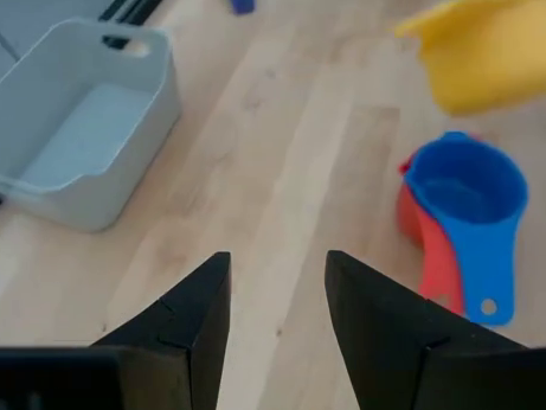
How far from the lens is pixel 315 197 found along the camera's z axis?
353mm

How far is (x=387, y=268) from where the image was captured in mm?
314

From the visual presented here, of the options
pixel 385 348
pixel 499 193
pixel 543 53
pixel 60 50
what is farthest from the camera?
pixel 60 50

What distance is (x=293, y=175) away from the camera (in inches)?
14.45

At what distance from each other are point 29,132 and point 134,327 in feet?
1.304

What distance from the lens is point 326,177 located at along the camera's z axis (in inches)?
14.35

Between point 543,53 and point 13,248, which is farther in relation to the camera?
point 13,248

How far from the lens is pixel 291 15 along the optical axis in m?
0.504

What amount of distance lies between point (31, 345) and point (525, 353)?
1.174ft

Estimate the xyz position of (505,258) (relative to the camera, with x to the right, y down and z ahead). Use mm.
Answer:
(150, 35, 259)

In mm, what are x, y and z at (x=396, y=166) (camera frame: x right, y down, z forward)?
(114, -36, 368)

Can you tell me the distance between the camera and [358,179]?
14.23 inches

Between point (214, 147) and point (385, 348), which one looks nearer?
point (385, 348)

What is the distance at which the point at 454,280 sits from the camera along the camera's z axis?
257 mm

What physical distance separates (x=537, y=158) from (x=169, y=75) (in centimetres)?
35.1

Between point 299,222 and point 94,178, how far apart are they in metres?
0.174

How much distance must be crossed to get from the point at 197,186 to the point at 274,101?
0.133m

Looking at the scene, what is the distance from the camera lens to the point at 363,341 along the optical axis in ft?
0.270

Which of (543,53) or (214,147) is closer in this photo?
(543,53)

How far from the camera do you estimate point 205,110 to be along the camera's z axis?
0.419 meters

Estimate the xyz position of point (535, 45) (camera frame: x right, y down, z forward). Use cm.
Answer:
(13.3, -8.1, 20.4)

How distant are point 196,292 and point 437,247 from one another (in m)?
0.229

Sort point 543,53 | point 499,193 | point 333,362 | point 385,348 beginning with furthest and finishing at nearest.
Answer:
point 499,193 > point 333,362 > point 543,53 > point 385,348
